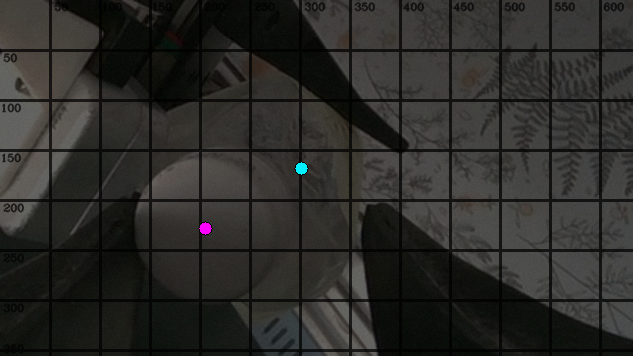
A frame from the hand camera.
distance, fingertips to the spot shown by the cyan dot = 2.2 cm
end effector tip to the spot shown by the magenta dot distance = 2.2 cm
